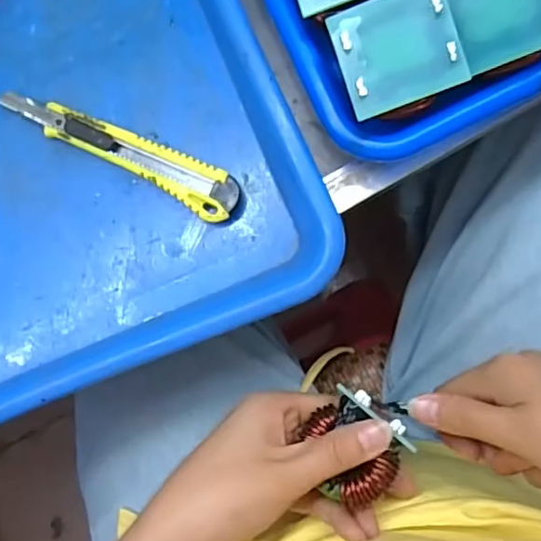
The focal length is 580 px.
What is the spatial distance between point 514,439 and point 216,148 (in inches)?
7.78

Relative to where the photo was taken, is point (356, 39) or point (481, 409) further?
point (481, 409)

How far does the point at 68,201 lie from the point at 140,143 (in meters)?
0.052

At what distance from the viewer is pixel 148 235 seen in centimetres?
29.6

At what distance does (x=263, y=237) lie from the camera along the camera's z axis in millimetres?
291

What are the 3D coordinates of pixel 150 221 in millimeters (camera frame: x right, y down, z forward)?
(-63, -25, 296)

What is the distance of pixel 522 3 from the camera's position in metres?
0.236

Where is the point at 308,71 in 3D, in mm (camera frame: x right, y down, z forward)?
(16, -91, 268)

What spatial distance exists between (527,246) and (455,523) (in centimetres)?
17.8

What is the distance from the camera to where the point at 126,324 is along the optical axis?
11.51 inches

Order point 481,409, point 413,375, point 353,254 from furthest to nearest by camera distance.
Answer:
1. point 353,254
2. point 413,375
3. point 481,409

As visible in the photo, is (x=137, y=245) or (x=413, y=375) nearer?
(x=137, y=245)

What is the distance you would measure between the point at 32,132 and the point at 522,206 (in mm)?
296

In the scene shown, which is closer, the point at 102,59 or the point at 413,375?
the point at 102,59

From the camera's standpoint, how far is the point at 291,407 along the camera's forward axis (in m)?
0.293

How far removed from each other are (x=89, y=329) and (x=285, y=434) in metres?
0.114

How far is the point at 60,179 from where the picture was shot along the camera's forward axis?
0.304 metres

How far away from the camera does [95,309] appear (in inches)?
11.64

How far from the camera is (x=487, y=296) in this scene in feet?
1.254

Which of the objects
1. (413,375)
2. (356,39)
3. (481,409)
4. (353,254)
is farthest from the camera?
(353,254)

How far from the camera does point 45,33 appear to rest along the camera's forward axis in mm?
310

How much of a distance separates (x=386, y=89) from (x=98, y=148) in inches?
5.67

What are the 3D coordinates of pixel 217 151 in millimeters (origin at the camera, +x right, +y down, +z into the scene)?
(-28, -61, 298)
